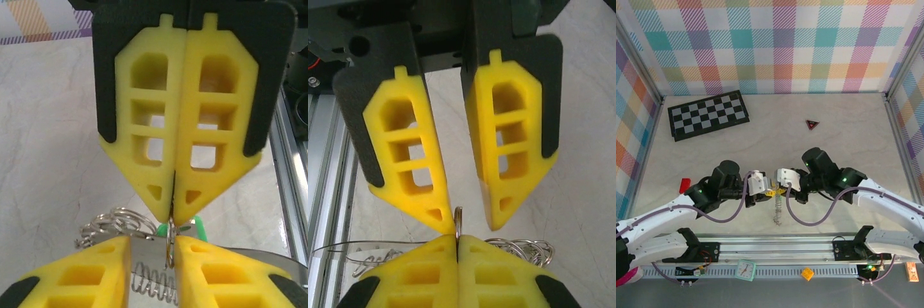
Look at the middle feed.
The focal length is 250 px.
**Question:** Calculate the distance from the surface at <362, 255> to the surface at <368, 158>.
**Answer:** 0.204 m

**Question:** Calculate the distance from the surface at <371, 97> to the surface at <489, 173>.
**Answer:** 0.046 m

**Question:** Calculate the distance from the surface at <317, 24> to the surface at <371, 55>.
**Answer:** 0.017 m

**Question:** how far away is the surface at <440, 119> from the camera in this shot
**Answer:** 0.329 m

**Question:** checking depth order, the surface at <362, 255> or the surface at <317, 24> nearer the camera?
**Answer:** the surface at <317, 24>

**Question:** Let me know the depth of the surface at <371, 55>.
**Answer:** 0.075 m

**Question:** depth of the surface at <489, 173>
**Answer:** 0.089 m

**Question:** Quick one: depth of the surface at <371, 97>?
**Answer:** 0.077 m

